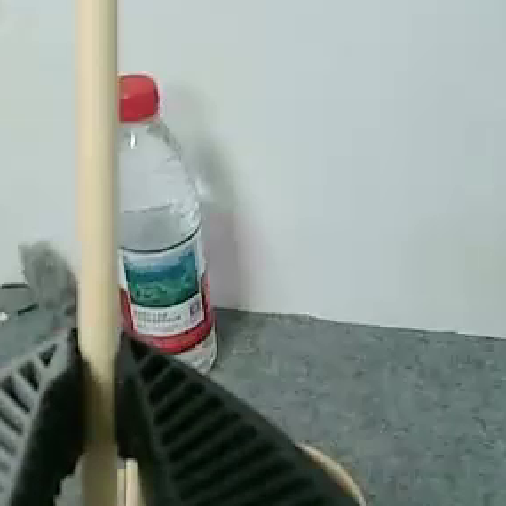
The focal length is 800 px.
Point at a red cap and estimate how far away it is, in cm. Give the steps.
Position in the image: (139, 98)
Edge pixels: (139, 75), (139, 119)
Span in pixels = 119 - 75 = 44 px
True span: about 2.6 cm
Depth = focal length * true span / span in pixels = 800 * 2.6 / 44 = 47.3 cm
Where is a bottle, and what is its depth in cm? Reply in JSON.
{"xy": [162, 276], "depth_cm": 50.6}
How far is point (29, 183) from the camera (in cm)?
61.5
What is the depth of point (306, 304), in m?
0.602
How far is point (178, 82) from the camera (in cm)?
53.1
